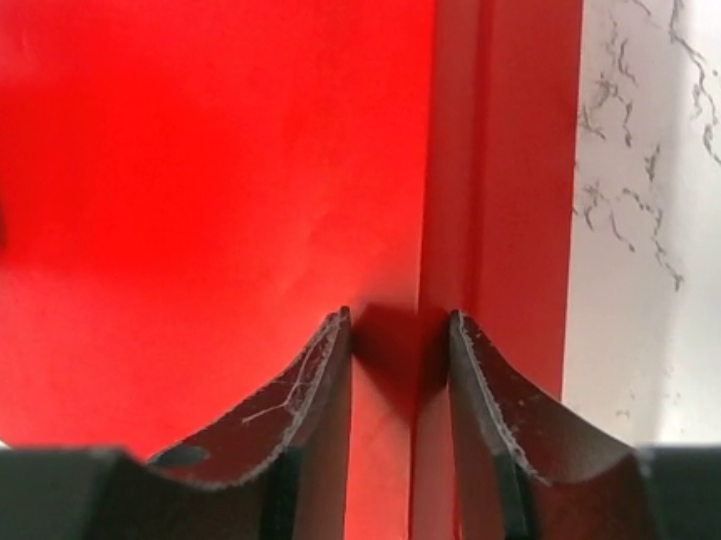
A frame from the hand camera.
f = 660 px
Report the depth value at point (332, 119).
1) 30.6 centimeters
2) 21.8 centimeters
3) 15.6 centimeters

3

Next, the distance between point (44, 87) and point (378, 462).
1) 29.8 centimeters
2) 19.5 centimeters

2

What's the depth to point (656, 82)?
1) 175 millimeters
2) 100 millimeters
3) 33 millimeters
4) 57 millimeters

1

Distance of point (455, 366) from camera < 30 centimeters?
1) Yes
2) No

1

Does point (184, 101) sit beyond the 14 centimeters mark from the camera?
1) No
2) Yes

2

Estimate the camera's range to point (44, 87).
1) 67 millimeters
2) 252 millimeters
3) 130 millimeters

2

